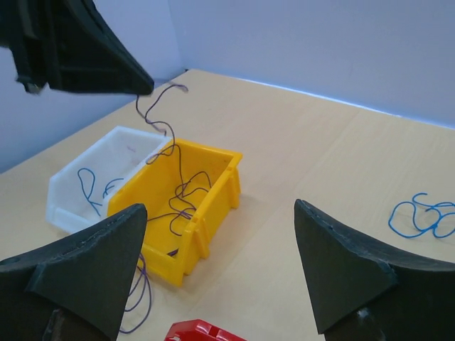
Rotate the picture 90 degrees clockwise: which edge, top or bottom, is the white bin at <117, 155> now closer to?
=> Top.
If a grasp were aimed at the exact centre of this view, on which side of the white bin at <117, 155> would the gripper close, right or left?
=> Right.
